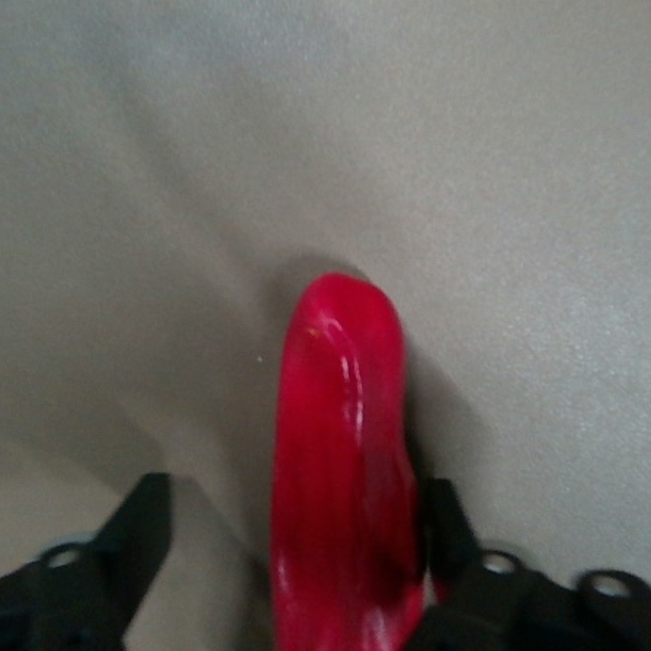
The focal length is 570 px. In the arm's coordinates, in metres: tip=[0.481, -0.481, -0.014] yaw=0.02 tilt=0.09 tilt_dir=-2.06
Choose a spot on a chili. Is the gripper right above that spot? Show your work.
Chili: pixel (343, 462)
Where the gripper would land: (297, 521)
Gap right in the picture ≈ 0.015 m
Gap up in the picture ≈ 0.036 m
Picture right, in the arm's axes = (cos(yaw), sin(yaw)) = (cos(0.02), sin(0.02)) = (1.000, 0.020)
Picture up, in the arm's axes = (-sin(yaw), cos(yaw)) = (-0.020, 1.000)
Move = gap right × picture right + gap up × picture up = 0.015 × (1.000, 0.020) + 0.036 × (-0.020, 1.000) = (0.014, 0.036) m
Target = tip + move = (0.481, -0.481) + (0.014, 0.036) = (0.495, -0.445) m
Length of the move = √(0.014² + 0.036²) = 0.039 m
Lined up (within 0.02 m)? 0.039 ≥ 0.02, so no
